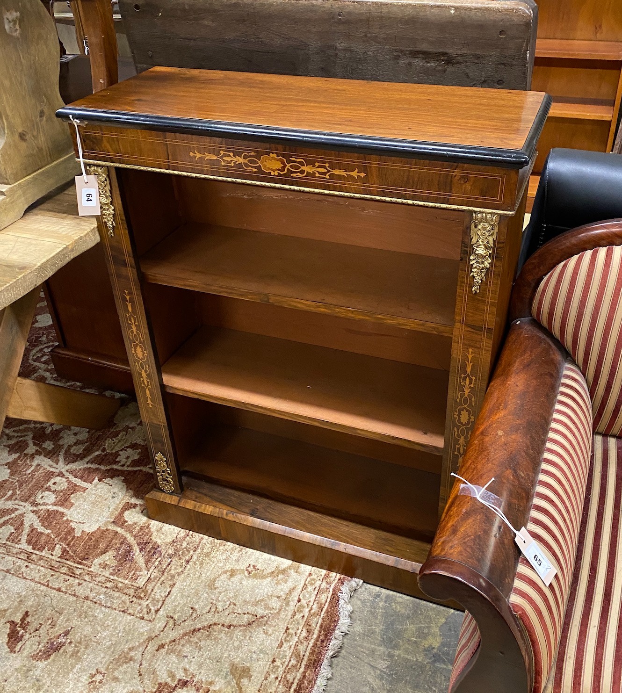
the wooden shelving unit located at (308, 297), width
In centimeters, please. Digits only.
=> 85
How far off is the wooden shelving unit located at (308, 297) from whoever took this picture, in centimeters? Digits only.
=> 173
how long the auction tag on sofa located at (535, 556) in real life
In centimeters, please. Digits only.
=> 8
